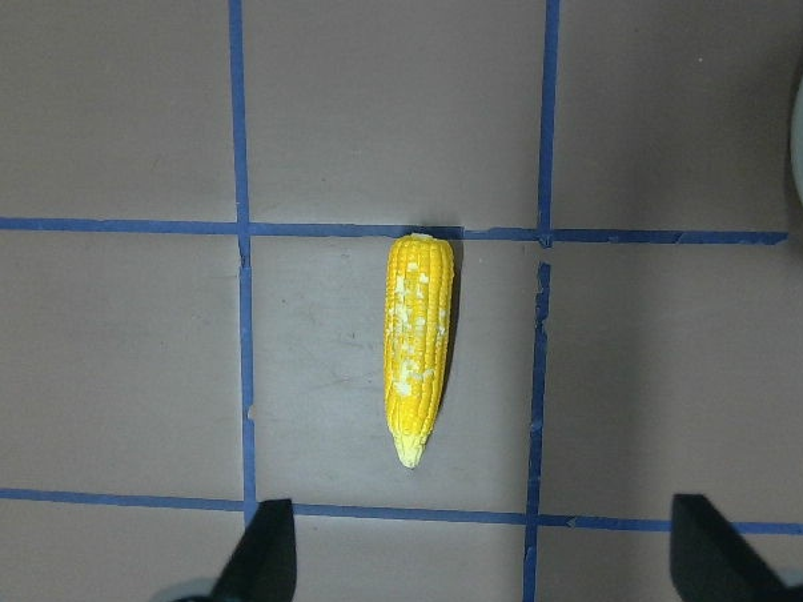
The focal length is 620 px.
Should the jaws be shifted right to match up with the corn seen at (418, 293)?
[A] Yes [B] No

B

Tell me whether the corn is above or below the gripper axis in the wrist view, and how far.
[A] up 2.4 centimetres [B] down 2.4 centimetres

A

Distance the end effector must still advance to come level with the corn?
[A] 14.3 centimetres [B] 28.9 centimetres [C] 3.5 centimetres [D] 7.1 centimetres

B

